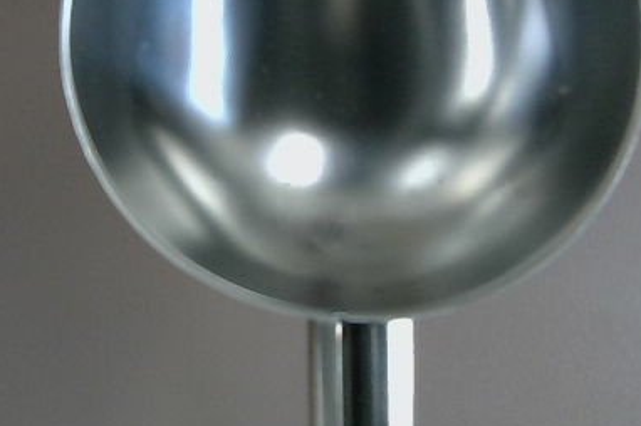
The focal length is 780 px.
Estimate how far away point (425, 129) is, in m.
0.135
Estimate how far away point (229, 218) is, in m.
0.130
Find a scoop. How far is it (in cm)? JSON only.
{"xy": [354, 10], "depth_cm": 13.5}
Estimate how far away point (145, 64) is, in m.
0.136
